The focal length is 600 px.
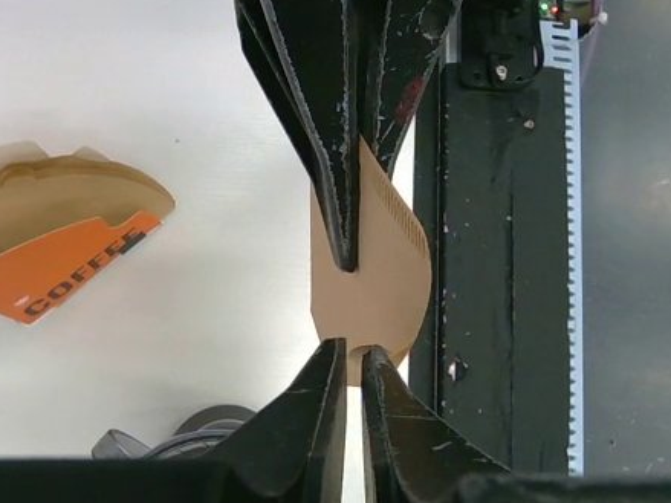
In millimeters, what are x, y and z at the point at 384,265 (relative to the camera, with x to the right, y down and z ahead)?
(13, 4, 161)

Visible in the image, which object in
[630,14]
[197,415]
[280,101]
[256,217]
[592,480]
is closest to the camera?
[592,480]

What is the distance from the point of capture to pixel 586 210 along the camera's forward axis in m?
0.54

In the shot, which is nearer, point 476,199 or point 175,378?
point 175,378

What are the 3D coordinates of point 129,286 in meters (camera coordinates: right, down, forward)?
(-0.163, 0.028, 0.474)

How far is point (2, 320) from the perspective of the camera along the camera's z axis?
17.94 inches

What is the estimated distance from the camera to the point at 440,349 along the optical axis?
19.78 inches

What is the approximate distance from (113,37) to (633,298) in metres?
0.51

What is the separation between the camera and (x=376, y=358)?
0.13 metres

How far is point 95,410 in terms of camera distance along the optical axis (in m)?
0.46

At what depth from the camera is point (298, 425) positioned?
90 mm

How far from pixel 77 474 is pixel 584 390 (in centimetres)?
54.5

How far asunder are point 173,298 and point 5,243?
0.12 m

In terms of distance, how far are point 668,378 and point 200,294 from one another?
1.380 feet

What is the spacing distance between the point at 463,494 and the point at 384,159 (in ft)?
0.40

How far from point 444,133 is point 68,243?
0.32 meters

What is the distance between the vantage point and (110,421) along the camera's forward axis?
1.494 ft

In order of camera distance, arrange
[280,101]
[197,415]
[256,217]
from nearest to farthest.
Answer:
1. [280,101]
2. [197,415]
3. [256,217]

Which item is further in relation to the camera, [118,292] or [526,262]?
[526,262]

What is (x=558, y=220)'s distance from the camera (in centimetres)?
53.2

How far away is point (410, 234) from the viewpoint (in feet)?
0.49

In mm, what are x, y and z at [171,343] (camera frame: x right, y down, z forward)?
(-129, 73, 472)
